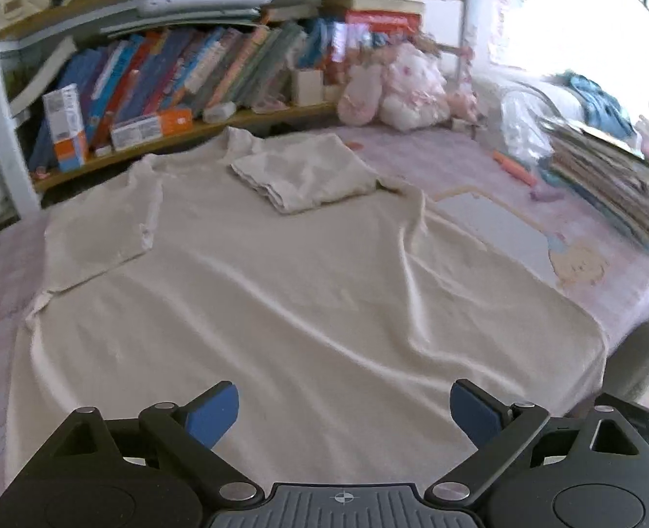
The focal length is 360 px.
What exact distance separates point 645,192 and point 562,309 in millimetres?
307

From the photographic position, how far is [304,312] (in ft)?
0.941

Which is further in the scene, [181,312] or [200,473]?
[181,312]

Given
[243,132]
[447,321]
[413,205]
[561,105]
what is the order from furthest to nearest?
[561,105], [243,132], [413,205], [447,321]

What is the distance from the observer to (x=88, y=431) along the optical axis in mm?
73

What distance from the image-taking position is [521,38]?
1.095 meters

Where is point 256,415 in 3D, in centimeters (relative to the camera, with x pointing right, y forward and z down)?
(-4.5, 21.7, 9.6)

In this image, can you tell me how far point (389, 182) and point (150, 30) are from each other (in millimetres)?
503

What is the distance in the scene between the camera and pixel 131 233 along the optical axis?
37.7 centimetres

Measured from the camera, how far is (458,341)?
0.262 m

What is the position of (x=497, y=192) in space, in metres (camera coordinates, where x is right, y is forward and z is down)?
(0.243, 0.472, -0.105)

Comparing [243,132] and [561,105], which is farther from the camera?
[561,105]

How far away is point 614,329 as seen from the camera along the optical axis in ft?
0.892

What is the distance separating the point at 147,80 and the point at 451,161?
54.5 centimetres

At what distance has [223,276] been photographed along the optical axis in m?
0.320

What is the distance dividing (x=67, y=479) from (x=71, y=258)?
0.383 metres

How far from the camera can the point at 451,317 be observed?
281mm

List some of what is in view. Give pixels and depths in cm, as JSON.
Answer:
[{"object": "shirt", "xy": [267, 292], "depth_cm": 30.6}]
